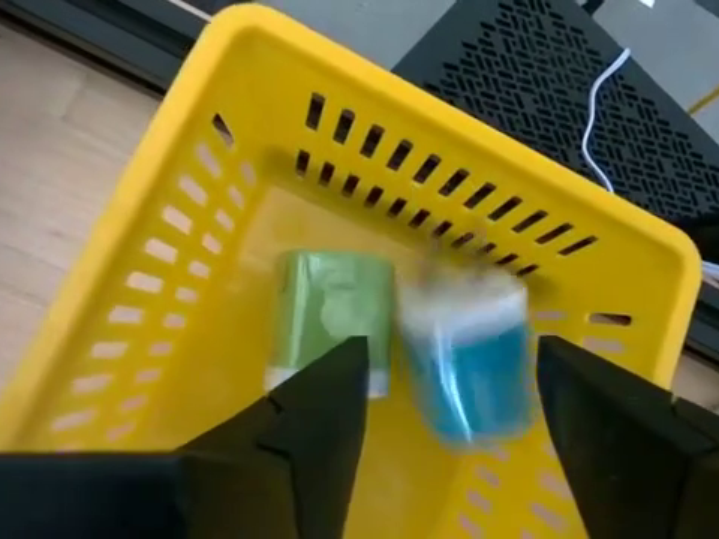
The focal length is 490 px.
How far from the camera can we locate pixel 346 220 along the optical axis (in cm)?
14.2

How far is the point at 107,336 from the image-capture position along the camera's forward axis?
0.095 meters

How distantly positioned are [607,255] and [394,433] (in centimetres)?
7.7

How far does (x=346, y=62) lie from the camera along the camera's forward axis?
0.306ft

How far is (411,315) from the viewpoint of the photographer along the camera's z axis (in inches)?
4.91

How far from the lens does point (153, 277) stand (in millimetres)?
106

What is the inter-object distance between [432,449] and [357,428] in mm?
57

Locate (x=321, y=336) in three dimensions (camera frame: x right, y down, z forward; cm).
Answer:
(-0.9, 1.6, 11.5)

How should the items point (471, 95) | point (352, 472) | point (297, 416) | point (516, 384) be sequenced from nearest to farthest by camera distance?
point (297, 416), point (352, 472), point (516, 384), point (471, 95)

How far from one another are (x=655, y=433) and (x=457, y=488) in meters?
0.093

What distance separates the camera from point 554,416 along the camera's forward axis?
9.2cm

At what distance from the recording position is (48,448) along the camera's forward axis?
0.090m

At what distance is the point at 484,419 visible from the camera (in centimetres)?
11.9

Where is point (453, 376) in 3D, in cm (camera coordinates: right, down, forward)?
(2.3, 2.6, 11.8)

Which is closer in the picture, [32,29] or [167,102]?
[167,102]

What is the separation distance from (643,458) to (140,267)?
3.59 inches

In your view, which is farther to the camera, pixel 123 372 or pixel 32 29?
pixel 32 29

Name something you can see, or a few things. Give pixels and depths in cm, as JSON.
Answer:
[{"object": "yellow tray", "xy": [149, 285], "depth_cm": 10.7}]
